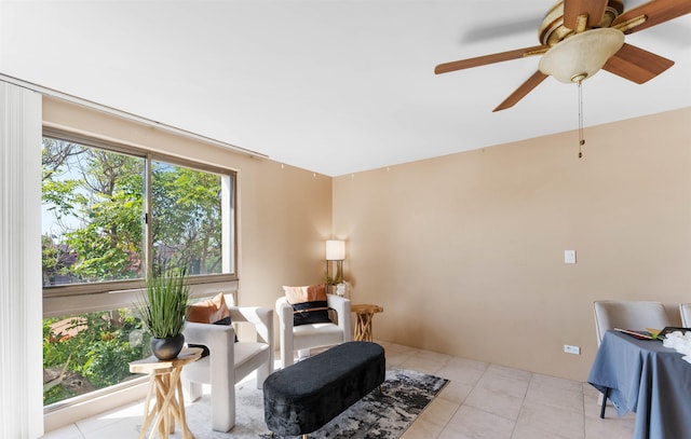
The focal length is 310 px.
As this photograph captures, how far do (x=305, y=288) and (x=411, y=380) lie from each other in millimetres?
1418

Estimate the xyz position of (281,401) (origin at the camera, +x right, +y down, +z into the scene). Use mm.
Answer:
(-383, 1087, 1852)

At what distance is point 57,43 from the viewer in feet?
5.38

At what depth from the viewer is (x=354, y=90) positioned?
2166 millimetres

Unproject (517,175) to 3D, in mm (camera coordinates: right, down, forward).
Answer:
(1801, -463, 3252)

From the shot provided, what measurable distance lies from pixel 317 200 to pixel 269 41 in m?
2.93

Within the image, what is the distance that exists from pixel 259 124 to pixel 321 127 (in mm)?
546

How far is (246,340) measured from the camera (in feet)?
11.1

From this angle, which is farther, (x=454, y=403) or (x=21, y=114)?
(x=454, y=403)

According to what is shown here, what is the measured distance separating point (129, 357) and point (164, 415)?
3.47 feet

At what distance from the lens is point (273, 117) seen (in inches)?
102

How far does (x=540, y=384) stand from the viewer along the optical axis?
284cm

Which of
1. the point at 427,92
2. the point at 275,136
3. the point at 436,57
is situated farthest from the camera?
the point at 275,136

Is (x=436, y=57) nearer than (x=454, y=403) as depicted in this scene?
Yes

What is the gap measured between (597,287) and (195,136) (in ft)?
13.1

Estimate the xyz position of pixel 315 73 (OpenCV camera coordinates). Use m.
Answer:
(-0.19, -0.92, 1.96)

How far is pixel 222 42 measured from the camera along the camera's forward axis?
5.41 ft

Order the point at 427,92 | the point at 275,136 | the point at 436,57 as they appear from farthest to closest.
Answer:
the point at 275,136 → the point at 427,92 → the point at 436,57

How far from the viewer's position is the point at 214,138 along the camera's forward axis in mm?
3088

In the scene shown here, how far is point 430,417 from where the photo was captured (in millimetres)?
2320

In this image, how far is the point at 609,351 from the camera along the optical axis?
6.80 ft

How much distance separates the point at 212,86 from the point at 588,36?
6.76 ft

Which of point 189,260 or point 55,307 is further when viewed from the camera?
point 189,260
